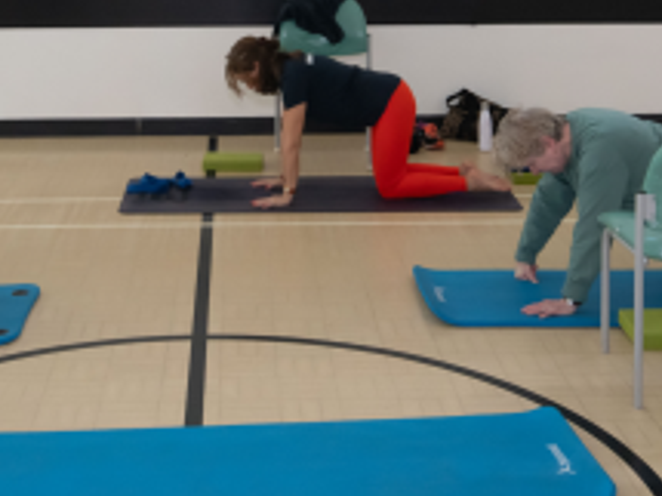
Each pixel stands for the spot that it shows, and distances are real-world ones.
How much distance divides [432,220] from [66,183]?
2128 mm

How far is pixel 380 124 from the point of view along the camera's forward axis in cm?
677

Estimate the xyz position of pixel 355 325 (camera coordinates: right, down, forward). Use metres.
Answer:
(0.08, 0.25, 4.72)

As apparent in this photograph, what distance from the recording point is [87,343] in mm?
4485

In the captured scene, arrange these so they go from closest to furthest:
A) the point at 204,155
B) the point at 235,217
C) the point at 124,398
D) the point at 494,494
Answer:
the point at 494,494
the point at 124,398
the point at 235,217
the point at 204,155

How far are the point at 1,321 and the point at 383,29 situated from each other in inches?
198

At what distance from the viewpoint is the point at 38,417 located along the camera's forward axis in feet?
12.3

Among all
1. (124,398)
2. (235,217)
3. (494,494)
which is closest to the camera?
(494,494)

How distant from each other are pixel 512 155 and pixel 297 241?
1.77 metres

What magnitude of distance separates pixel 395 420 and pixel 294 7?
205 inches

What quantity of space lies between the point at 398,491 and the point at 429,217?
346 cm

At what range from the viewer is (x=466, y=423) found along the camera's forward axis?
3625 mm

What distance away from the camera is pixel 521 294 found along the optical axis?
5009 millimetres

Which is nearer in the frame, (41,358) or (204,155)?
(41,358)

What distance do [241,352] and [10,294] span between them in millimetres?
1084

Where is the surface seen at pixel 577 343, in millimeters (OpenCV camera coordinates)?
(739, 287, 4481)

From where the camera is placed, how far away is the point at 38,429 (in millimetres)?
3672

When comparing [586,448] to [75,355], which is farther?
[75,355]

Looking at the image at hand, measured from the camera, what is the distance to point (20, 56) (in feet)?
30.2

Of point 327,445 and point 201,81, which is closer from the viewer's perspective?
point 327,445

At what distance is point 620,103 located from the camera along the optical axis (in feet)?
31.1

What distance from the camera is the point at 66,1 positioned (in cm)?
912

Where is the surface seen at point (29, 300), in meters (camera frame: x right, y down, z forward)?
(-1.02, 0.18, 4.97)
